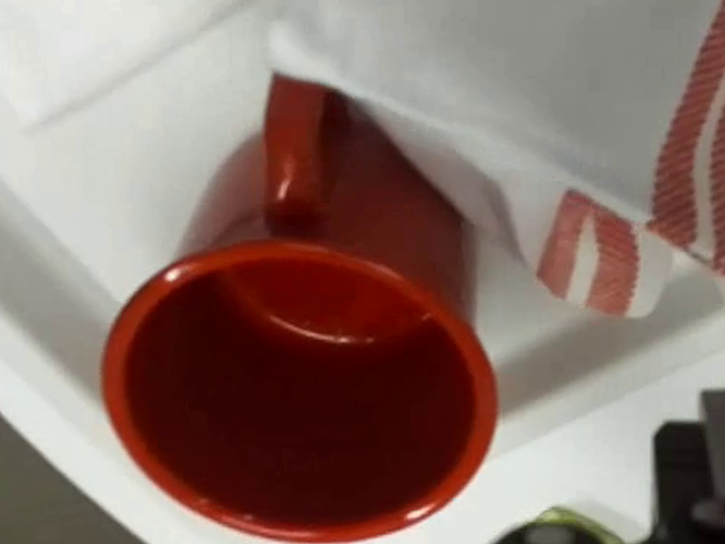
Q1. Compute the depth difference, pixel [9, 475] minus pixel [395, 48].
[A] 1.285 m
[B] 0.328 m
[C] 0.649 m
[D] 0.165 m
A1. [A]

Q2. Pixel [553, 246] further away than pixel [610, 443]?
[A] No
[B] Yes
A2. [A]

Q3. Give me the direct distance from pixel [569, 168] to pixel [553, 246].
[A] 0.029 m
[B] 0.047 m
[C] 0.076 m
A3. [B]

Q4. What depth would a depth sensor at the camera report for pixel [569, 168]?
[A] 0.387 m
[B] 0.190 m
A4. [B]

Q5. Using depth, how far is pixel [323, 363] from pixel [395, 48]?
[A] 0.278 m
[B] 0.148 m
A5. [B]

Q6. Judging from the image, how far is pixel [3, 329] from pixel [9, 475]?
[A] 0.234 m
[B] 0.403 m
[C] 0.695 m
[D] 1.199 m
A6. [D]

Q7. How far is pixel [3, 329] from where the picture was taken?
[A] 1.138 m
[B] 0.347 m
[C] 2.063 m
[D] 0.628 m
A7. [B]

